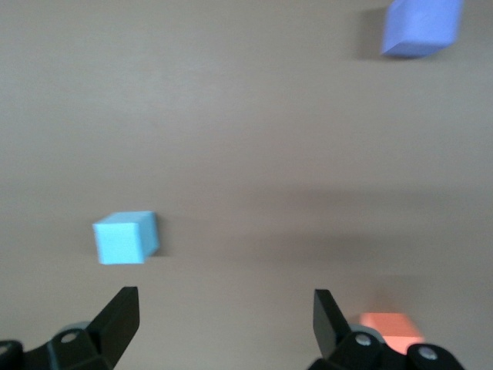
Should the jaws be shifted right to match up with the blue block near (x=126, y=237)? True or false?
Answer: False.
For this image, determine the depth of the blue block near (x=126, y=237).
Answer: Around 0.401 m.
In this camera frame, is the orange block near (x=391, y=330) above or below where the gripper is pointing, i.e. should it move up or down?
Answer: Down.
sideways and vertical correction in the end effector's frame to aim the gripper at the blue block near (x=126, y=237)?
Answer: Left 0.151 m / down 0.037 m.
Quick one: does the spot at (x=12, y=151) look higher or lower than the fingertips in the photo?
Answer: Higher.
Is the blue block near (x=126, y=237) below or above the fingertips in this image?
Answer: Above.
